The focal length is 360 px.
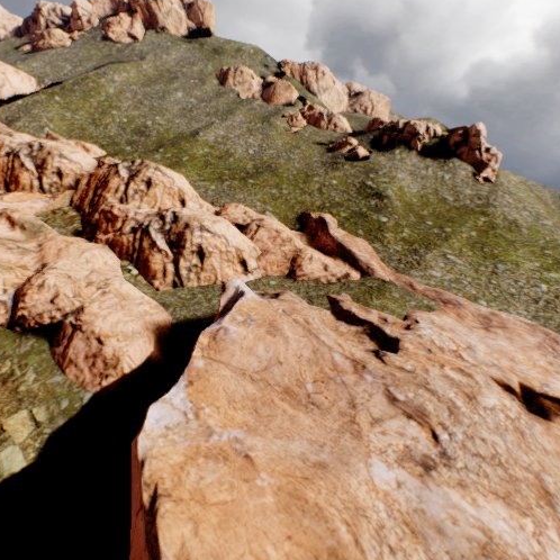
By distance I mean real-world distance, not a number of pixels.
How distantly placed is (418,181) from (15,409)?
2563 inches

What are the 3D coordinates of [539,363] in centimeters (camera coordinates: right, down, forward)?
(1995, 645, 2942)

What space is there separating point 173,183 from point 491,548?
4725cm

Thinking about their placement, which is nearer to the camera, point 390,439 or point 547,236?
point 390,439

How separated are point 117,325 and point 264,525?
68.7 feet

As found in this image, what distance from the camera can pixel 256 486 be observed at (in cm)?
1325

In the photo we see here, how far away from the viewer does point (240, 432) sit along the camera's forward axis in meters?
16.1

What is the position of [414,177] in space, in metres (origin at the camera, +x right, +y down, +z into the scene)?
(24.02, -18.64, 66.43)

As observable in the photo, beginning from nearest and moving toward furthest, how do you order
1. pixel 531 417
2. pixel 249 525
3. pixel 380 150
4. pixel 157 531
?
pixel 157 531 < pixel 249 525 < pixel 531 417 < pixel 380 150

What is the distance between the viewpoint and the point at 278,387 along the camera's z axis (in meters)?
20.4

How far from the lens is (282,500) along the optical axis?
508 inches

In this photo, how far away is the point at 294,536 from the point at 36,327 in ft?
86.2

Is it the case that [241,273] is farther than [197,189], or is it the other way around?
[197,189]

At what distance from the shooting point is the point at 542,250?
50.0 meters

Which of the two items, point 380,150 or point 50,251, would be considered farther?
point 380,150

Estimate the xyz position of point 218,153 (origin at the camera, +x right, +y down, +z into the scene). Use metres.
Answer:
(-12.35, -25.22, 70.48)

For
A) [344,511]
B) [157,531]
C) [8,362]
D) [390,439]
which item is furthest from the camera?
[8,362]

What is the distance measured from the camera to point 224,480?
13239 millimetres

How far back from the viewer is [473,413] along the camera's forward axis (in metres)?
19.8

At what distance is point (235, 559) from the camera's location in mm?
10491

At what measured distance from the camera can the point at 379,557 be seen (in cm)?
1191

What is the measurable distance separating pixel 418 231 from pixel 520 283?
13.7 metres

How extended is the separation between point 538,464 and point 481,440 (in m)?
2.99
